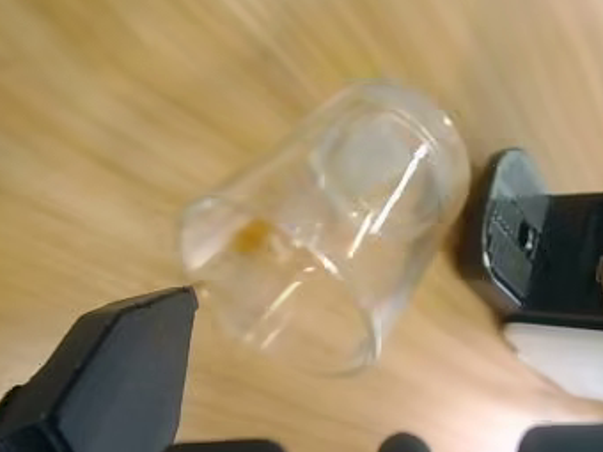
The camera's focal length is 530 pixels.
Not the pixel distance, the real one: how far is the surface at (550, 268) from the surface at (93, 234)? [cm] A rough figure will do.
About 27 centimetres.
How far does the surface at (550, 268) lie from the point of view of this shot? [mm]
About 318 millimetres.
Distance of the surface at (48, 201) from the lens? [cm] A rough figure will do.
About 15 centimetres.
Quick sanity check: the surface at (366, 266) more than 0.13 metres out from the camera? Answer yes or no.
Yes.
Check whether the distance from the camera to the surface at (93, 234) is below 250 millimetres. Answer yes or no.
Yes.
